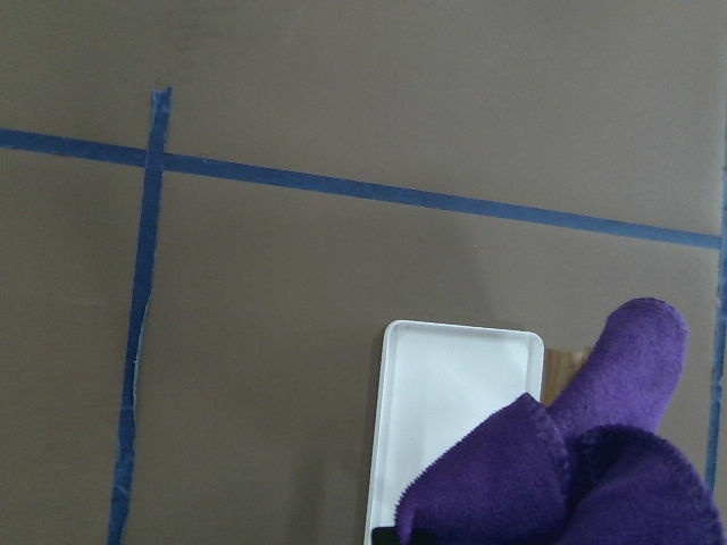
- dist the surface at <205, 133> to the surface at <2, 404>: 17.9 centimetres
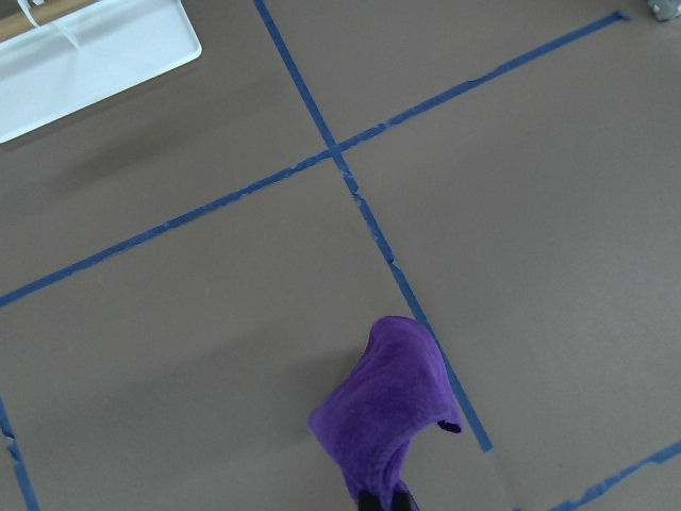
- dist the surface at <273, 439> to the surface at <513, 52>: 46.2 centimetres
